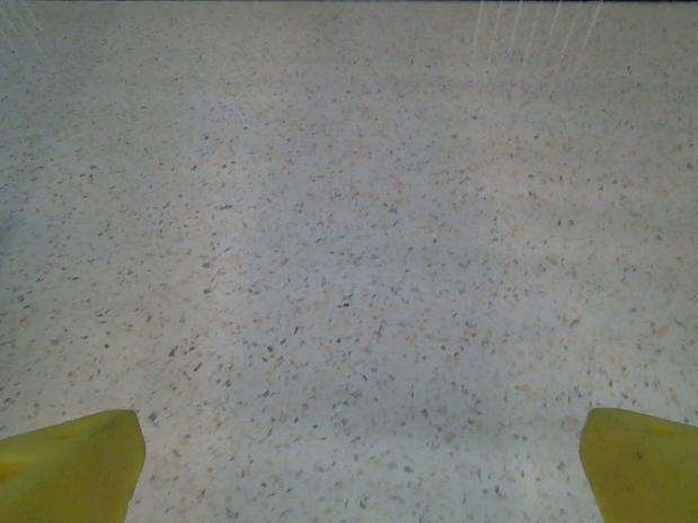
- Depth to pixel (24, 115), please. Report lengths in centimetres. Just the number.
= 34.6
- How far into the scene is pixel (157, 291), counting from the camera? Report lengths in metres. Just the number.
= 0.237
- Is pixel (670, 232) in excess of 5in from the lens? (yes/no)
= yes
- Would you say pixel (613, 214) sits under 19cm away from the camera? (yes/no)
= no
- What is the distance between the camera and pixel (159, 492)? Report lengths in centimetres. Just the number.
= 17.6
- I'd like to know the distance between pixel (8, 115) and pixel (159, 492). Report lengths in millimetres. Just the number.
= 329
